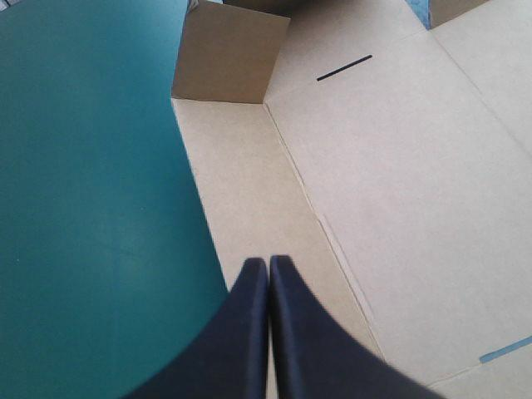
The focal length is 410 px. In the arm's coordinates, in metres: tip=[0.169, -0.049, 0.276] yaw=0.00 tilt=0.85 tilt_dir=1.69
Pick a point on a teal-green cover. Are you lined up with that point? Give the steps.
Teal-green cover: pixel (111, 282)
Where the gripper would land if lowered straight down: (307, 352)
Error right in the picture ≈ -0.170 m
Error up in the picture ≈ 0.065 m
Picture right, in the arm's axes = (cos(yaw), sin(yaw)) = (cos(0.00), sin(0.00)) = (1.000, 0.000)
Picture up, in the arm's axes = (-sin(yaw), cos(yaw)) = (0.000, 1.000)
Move = error right · picture right + error up · picture up = -0.170 · (1.000, 0.000) + 0.065 · (0.000, 1.000) = (-0.170, 0.065) m
Target = tip + move = (0.169, -0.049) + (-0.170, 0.065) = (-0.001, 0.016) m
Length of the move = √((-0.170)² + 0.065²) = 0.182 m
Lined up (within 0.02 m)? 0.182 ≥ 0.02, so no
